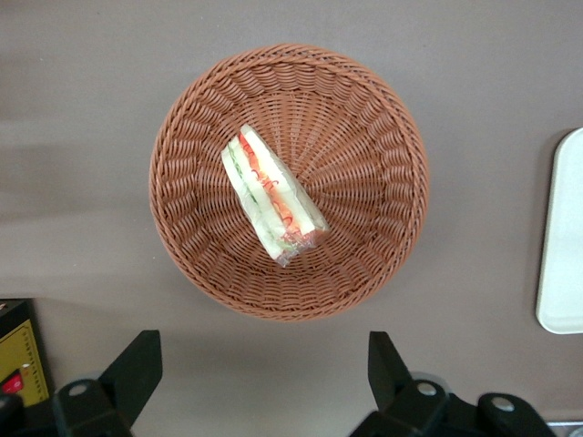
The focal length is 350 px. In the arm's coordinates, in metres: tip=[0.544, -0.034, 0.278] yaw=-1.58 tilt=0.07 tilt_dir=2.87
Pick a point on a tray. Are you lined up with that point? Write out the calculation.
Tray: at (563, 237)
Where the gripper would land: (281, 244)
Error right in the picture ≈ 0.343 m
Error up in the picture ≈ -0.034 m
Picture right, in the arm's axes = (cos(yaw), sin(yaw)) = (cos(-1.58), sin(-1.58)) = (-0.009, -1.000)
Picture up, in the arm's axes = (-sin(yaw), cos(yaw)) = (1.000, -0.009)
Move = error right · picture right + error up · picture up = 0.343 · (-0.009, -1.000) + (-0.034) · (1.000, -0.009) = (-0.037, -0.343) m
Target = tip + move = (0.544, -0.034) + (-0.037, -0.343) = (0.507, -0.377) m
Distance to move = √((-0.037)² + (-0.343)²) = 0.345 m
Lined up (within 0.02 m)? 0.345 ≥ 0.02, so no
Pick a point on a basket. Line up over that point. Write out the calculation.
Basket: at (364, 164)
Where the gripper would land: (281, 244)
Error right in the picture ≈ 0.090 m
Error up in the picture ≈ 0.061 m
Picture right, in the arm's axes = (cos(yaw), sin(yaw)) = (cos(-1.58), sin(-1.58)) = (-0.009, -1.000)
Picture up, in the arm's axes = (-sin(yaw), cos(yaw)) = (1.000, -0.009)
Move = error right · picture right + error up · picture up = 0.090 · (-0.009, -1.000) + 0.061 · (1.000, -0.009) = (0.060, -0.091) m
Target = tip + move = (0.544, -0.034) + (0.060, -0.091) = (0.604, -0.125) m
Distance to move = √(0.060² + (-0.091)²) = 0.109 m
Lined up before moving (within 0.02 m)? 0.109 ≥ 0.02, so no
